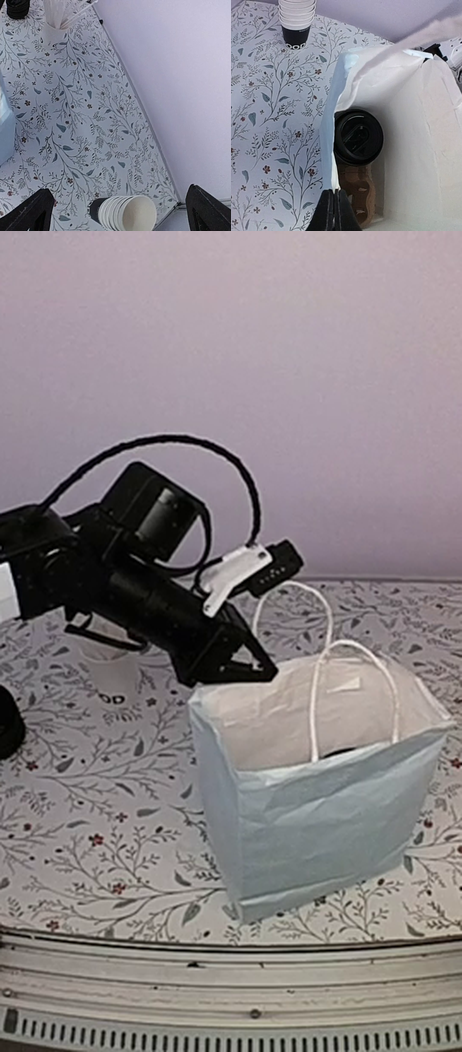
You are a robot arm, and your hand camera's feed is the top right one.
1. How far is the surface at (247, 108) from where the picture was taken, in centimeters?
33.8 centimeters from the camera.
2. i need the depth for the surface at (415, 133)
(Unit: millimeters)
Looks like 220 millimeters.
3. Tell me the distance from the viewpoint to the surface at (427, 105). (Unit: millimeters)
Looks like 201 millimeters.
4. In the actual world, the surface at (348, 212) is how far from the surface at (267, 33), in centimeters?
Best guess: 54.2 centimeters.
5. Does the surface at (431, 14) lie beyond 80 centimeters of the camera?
No
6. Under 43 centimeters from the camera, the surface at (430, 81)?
Yes
